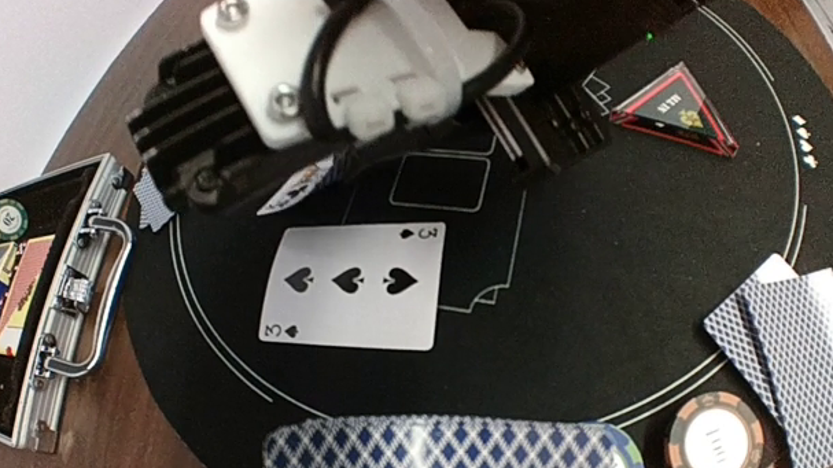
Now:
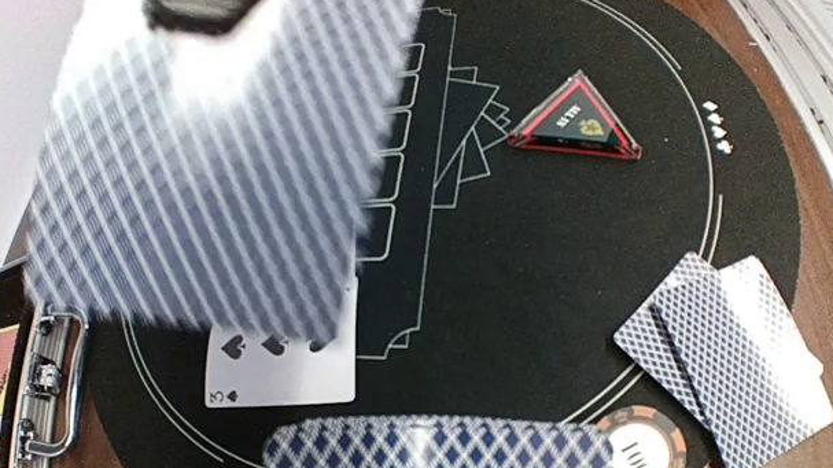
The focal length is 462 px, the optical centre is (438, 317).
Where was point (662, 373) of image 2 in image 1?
[744, 365]
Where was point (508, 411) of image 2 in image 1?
[593, 382]
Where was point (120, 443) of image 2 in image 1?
[152, 371]
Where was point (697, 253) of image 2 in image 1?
[782, 256]
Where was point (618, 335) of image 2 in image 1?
[707, 321]
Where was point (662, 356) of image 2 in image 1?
[745, 348]
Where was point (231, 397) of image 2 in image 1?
[290, 332]
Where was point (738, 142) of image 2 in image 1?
[823, 158]
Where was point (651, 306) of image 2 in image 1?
[738, 299]
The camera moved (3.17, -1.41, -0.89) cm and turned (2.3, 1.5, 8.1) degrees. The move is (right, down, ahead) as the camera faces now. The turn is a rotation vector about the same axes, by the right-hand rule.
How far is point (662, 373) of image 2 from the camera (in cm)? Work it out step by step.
In image 1: (744, 365)
Lens distortion: too large to triangulate
Depth by eye ≈ 16.9 cm
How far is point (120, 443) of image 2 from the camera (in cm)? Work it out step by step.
In image 1: (152, 371)
Lens distortion: too large to triangulate
Depth by eye ≈ 21.8 cm
